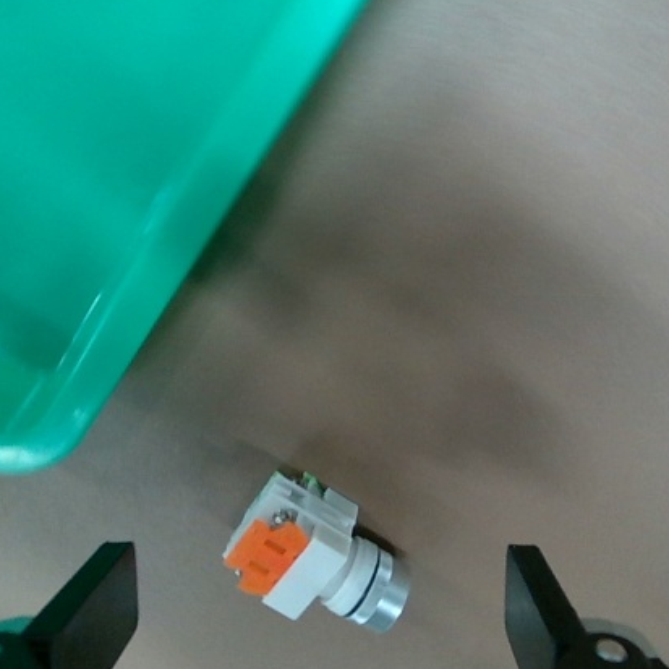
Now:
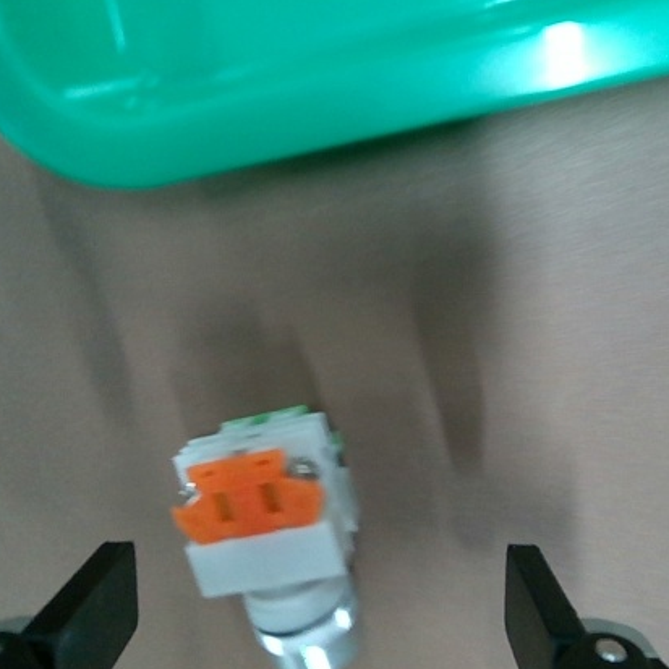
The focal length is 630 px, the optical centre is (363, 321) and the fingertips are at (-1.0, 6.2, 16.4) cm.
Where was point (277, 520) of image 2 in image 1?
[289, 555]
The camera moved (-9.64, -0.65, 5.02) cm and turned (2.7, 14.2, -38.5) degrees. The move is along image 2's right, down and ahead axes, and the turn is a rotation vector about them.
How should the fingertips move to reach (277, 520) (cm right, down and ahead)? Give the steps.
Same point in image 1: (289, 555)
Lens distortion: small
Without the rotation = (289, 555) rotated by (-2.7, -14.2, 38.5) degrees = (-28, 448)
Disparity in x = -28 - 277 = -305 px
Pixels from centre = -28 - 363 = -391 px
Depth = (focal length * move right - pixels from centre * move ahead) / disparity = (630 * (-9.64) - (-391) * 5.02) / (-305) = (-6073.2 - (-1962.82)) / (-305) = -4110.38 / (-305) = 13.5 cm
Right of the camera = (x - centre x) * depth / focal length = (277 - 363) * 13.5 / 630 = -1.8 cm
Down from the camera = (y - centre y) * depth / focal length = (520 - 321) * 13.5 / 630 = 4.3 cm
From the fingertips = (right, down, depth) - fingertips = (-1.8, 4.3, 13.5) - (-1.0, 6.2, 16.4) = (-0.8, -1.9, -2.9) cm
Would the fingertips close on that exact spot? no
